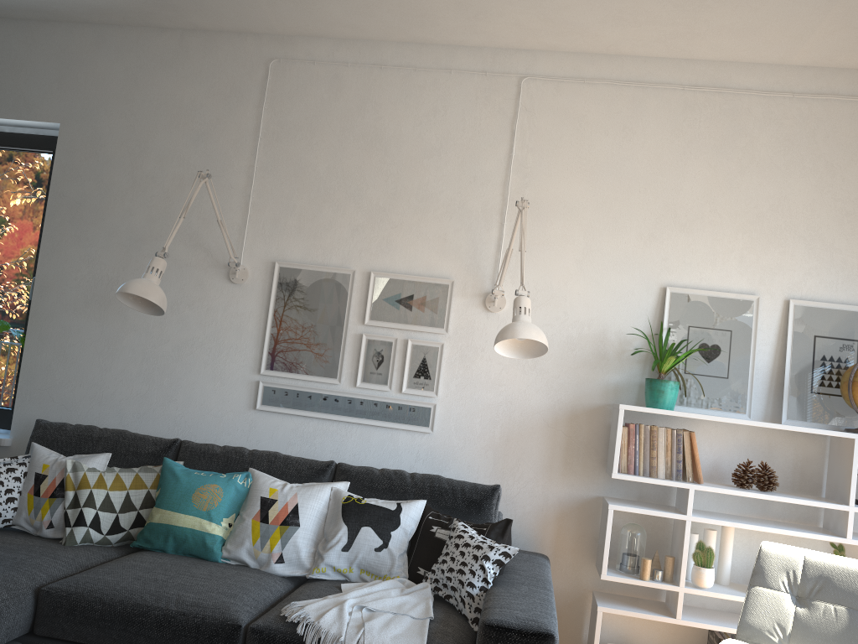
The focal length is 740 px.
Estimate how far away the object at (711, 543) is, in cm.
305.3
